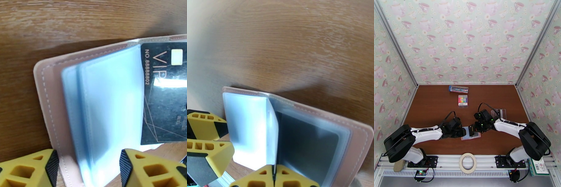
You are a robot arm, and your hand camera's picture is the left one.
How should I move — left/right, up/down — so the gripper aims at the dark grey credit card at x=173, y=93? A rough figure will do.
Right by 2 inches; up by 1 inch
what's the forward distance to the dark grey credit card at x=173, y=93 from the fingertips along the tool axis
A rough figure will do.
1 inch
